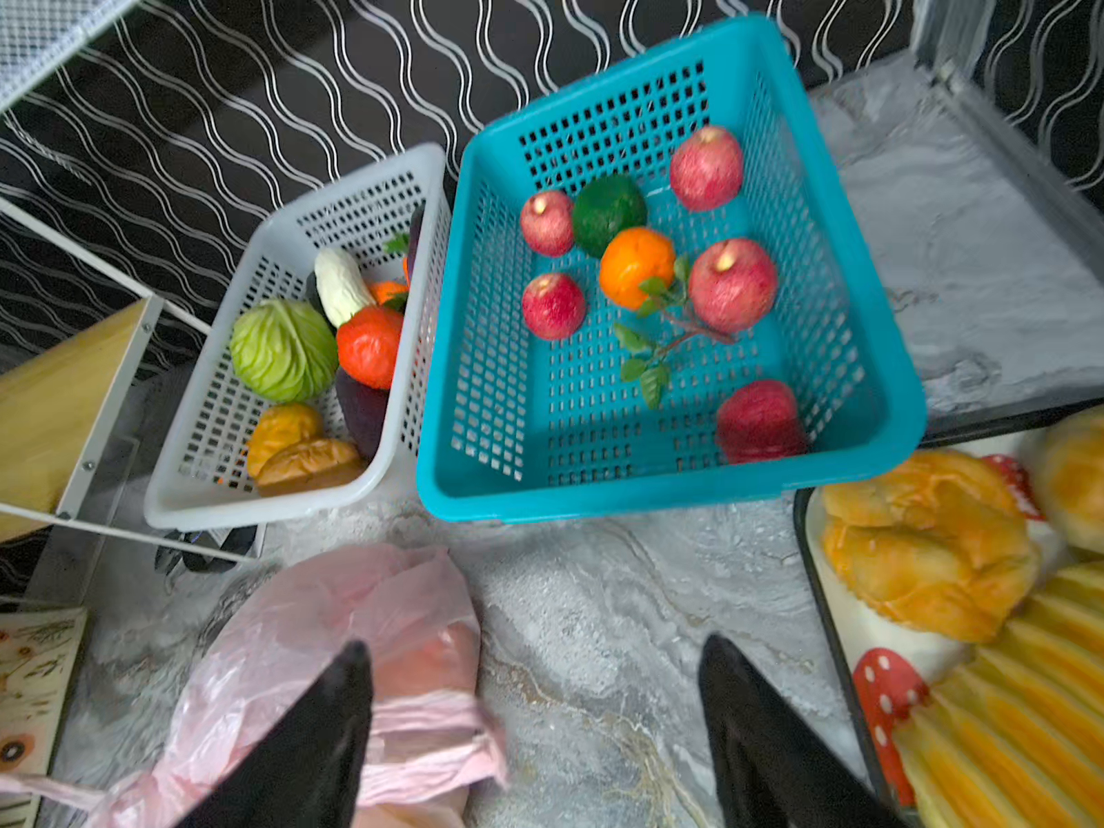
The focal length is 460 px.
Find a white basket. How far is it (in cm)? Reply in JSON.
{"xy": [360, 225], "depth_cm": 53.3}
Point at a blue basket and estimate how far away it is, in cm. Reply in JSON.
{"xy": [544, 438], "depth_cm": 38.3}
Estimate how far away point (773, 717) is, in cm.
7.0
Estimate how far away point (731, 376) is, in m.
0.345
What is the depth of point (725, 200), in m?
0.393
